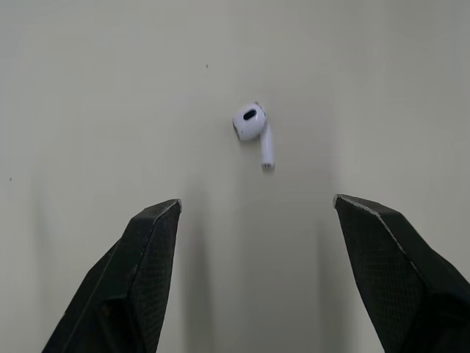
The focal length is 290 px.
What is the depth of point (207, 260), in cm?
12.7
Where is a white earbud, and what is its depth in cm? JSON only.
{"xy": [250, 121], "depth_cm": 12.1}
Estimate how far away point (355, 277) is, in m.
0.087
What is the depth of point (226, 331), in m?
0.126
